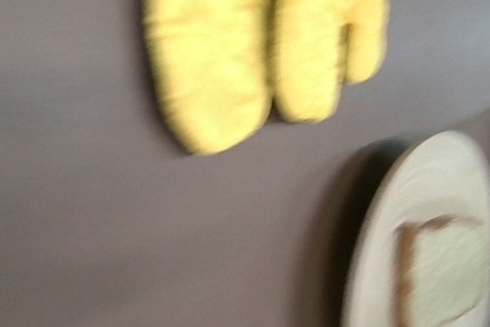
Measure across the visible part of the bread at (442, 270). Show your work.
Physical size ≈ 11.8 cm
Endpoints: (442, 216), (442, 324)
Size in pixels = 324 - 216 = 108 px
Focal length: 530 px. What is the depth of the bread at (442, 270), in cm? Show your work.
Depth = focal length × physical size / size in pixels = 530 × 11.8 / 108 = 57.9 cm
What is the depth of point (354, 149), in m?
0.461
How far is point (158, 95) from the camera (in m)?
0.312
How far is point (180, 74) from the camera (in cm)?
30.5
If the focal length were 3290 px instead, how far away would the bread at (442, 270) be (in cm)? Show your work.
Depth = focal length × physical size / size in pixels = 3290 × 11.8 / 108 = 359.5 cm
